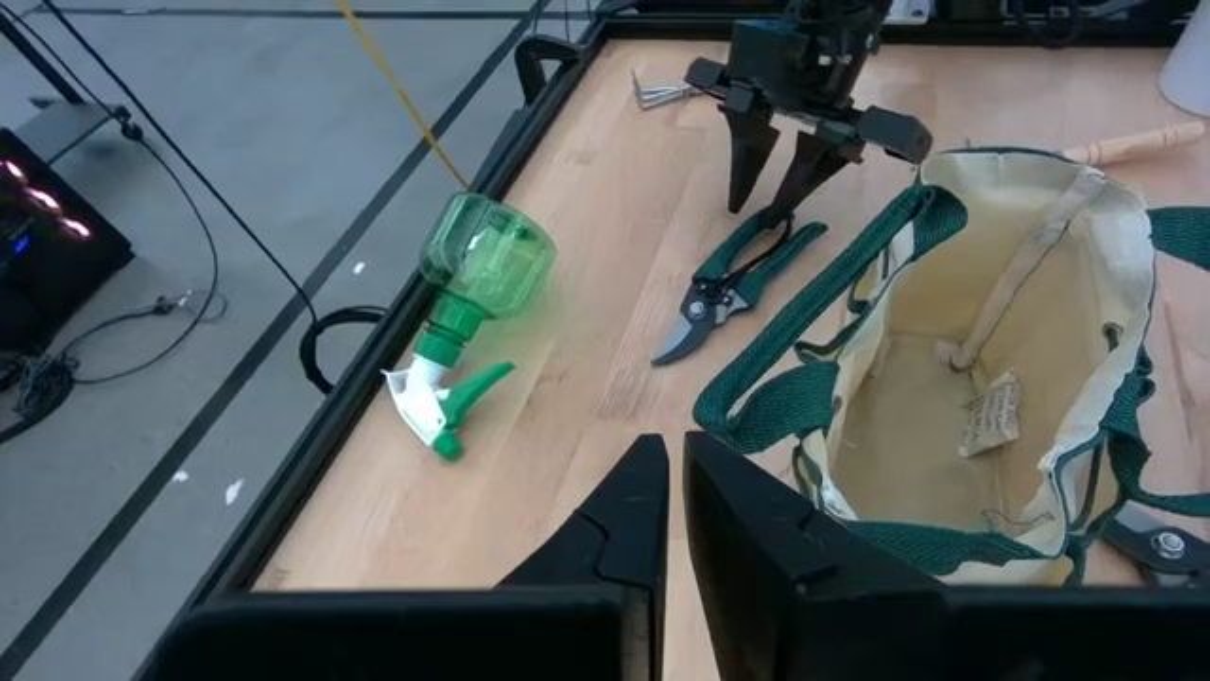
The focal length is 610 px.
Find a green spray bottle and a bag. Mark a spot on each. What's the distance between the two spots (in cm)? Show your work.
Green spray bottle: pixel (488, 252), depth ≈ 41.7 cm
Bag: pixel (993, 275), depth ≈ 31.1 cm
Difference across the image ≈ 28.0 cm
Depth difference = 41.7 − 31.1 = 10.6 cm
Straight-line distance = √(difference across the image² + depth difference²) = √(28.0² + 10.6²) = 29.9 cm
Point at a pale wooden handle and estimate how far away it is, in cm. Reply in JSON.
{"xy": [1116, 150], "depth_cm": 44.6}
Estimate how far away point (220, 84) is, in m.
2.779
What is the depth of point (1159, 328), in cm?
37.0
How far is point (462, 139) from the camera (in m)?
2.190
